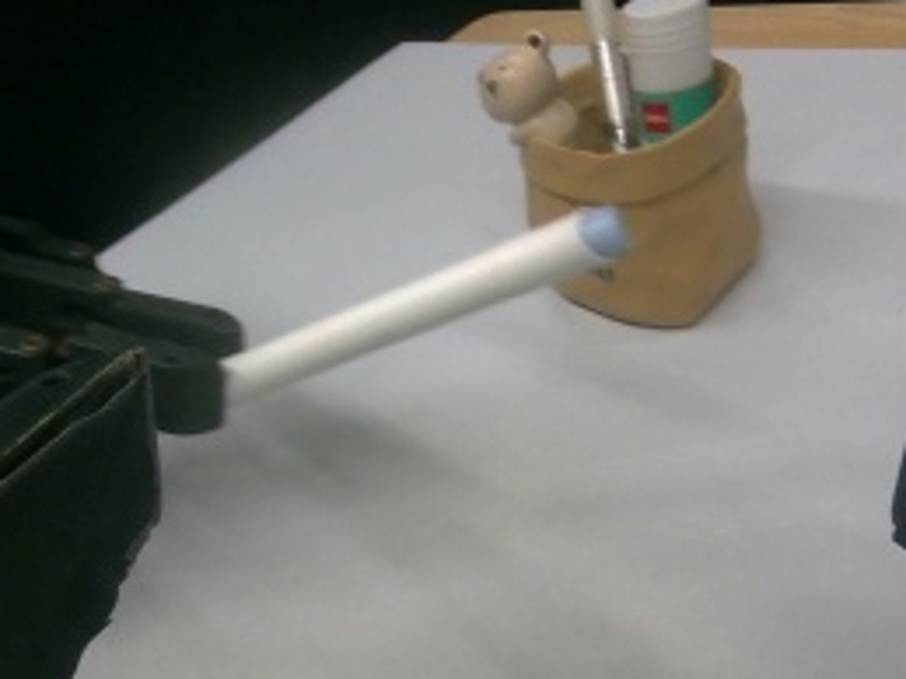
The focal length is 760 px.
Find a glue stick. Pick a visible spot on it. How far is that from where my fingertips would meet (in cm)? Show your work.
Where the fingertips would meet: pixel (507, 379), depth ≈ 11.2 cm
Glue stick: pixel (666, 15), depth ≈ 22.9 cm
Forward = object depth − fingertip depth = 22.9 − 11.2 = 11.7 cm
Right of the fingertips ≈ 5.7 cm
Down from the fingertips ≈ -10.3 cm
Straight-line distance = √(forward² + right² + down²) = √(11.7² + 5.7² + (-10.3)²) = 16.6 cm
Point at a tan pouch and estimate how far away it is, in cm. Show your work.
Position in the image: (676, 187)
Opposite edges: (528, 209), (747, 183)
Apparent span = √((747 − 528)² + (209 − 183)²) = 221 px
True span ≈ 7.6 cm
Distance from the camera = focal length × true span ÷ apparent span = 760 × 7.6 ÷ 221 = 26.1 cm
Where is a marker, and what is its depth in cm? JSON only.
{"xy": [575, 243], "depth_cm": 16.1}
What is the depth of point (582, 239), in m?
0.161
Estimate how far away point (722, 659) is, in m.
0.188
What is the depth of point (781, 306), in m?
0.269
